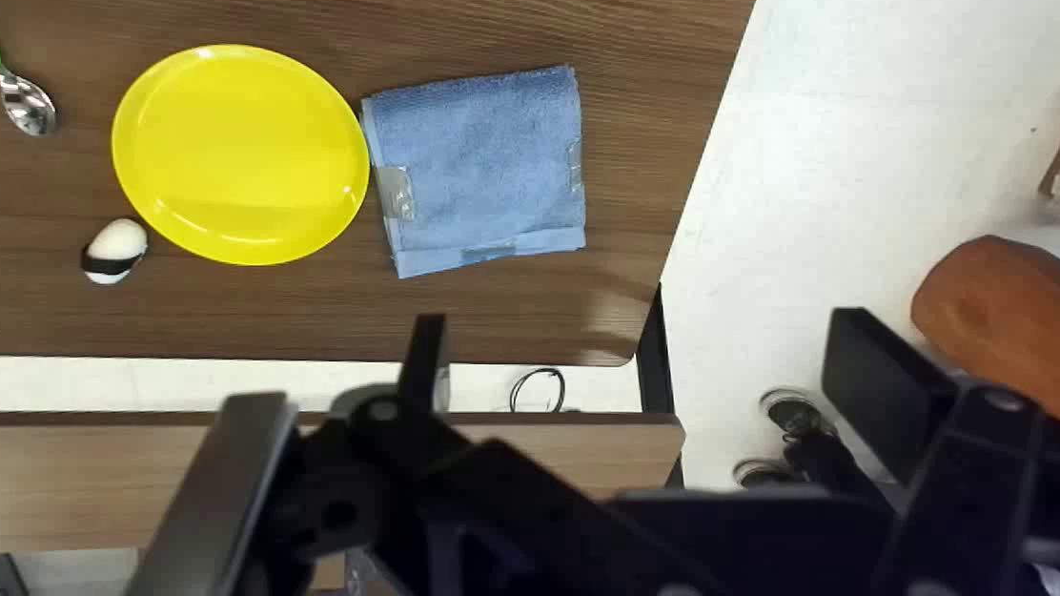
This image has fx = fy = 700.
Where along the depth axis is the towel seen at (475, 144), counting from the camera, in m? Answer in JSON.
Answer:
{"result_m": 0.551}
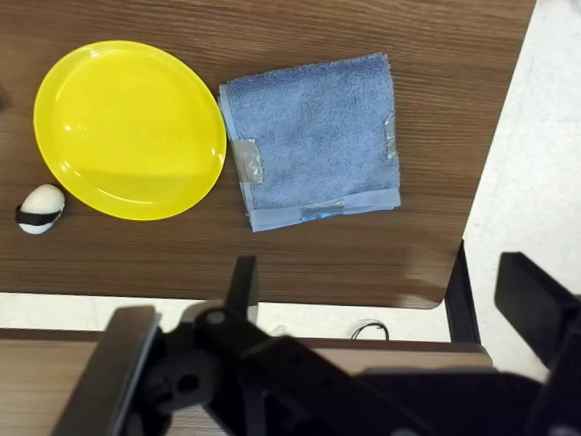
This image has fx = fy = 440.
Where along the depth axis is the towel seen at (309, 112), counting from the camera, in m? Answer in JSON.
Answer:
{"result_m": 0.435}
